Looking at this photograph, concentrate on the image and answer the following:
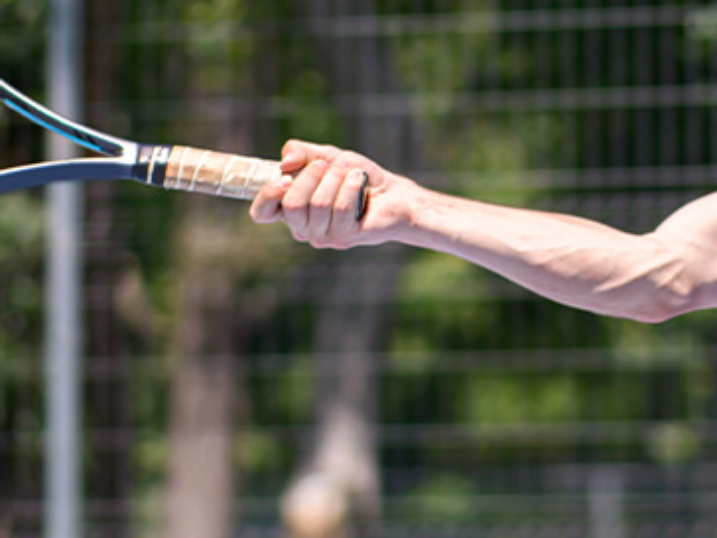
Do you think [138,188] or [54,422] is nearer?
[54,422]

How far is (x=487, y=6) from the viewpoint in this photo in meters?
12.2

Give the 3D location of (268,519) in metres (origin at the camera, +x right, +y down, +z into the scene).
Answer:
(-0.51, 1.41, 23.87)

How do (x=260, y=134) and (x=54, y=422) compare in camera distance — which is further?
(x=260, y=134)

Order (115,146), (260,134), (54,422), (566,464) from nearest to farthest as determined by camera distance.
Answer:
(115,146) < (54,422) < (260,134) < (566,464)

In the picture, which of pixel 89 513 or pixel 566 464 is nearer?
pixel 89 513

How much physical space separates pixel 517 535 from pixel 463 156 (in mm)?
2525

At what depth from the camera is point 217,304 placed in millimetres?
18904

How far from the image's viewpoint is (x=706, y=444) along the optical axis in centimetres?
2144

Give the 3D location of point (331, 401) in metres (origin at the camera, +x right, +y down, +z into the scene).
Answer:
(-0.09, 0.42, 13.57)

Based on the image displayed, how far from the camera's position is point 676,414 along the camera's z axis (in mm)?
25488

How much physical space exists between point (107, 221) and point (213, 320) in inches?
311

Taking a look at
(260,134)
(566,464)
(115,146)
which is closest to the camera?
(115,146)

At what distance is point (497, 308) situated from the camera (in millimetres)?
16772

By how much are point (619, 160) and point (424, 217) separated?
234 inches

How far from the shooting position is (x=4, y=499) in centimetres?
1317

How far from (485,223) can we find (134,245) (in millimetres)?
11315

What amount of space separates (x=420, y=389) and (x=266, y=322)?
2271 millimetres

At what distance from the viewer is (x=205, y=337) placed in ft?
67.2

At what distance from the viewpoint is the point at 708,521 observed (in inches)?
470

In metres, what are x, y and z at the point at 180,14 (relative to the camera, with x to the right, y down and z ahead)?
(-0.53, -0.75, 12.59)

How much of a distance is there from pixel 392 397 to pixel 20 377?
345cm

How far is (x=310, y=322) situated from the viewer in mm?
16966
